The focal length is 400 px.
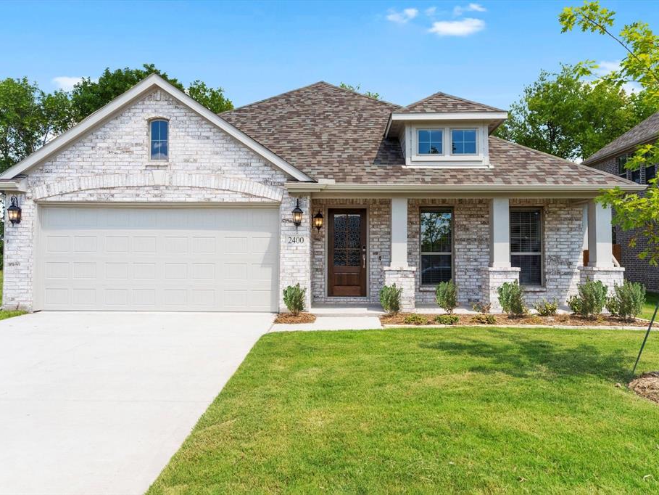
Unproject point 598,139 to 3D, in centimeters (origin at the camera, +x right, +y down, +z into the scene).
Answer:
(1969, -788, 2957)

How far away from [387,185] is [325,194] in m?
1.56

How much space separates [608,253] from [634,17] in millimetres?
6856

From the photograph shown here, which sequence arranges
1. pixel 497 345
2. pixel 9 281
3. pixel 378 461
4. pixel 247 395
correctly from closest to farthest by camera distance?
pixel 378 461, pixel 247 395, pixel 497 345, pixel 9 281

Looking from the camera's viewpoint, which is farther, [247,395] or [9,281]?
[9,281]

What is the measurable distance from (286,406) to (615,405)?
3231mm

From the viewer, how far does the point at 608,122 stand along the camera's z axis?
30.2m

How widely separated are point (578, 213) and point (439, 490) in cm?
1089

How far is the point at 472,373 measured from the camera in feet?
16.1

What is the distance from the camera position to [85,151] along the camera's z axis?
9.63 m

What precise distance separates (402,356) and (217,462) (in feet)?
11.2

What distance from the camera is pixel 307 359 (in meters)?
5.63

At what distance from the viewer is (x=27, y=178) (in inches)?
375

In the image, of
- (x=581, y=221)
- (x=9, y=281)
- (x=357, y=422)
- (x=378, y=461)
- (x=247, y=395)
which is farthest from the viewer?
(x=581, y=221)

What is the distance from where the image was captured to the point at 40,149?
9513mm

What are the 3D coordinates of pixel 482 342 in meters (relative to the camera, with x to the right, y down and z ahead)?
(2.53, 1.57, 6.65)

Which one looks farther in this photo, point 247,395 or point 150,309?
point 150,309

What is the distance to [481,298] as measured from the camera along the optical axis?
10815 millimetres

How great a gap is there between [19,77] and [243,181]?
1041 inches

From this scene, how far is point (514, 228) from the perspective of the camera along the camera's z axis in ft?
37.2

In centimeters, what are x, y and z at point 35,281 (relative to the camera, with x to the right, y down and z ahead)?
(-711, 83, 951)

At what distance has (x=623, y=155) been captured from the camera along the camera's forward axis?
1822 cm
